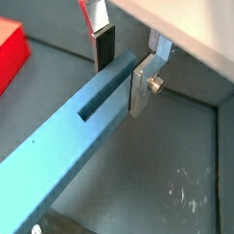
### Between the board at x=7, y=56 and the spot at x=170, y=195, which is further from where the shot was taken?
Looks like the board at x=7, y=56.

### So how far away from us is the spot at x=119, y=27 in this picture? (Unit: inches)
10.9 inches from the camera.

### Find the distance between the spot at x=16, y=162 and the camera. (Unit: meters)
I'd say 0.100 meters.

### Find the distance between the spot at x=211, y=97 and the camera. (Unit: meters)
I'd estimate 0.256 meters.

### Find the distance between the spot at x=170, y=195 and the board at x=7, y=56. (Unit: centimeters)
About 31.7 centimeters, straight-line.

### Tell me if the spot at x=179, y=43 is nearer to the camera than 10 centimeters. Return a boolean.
True

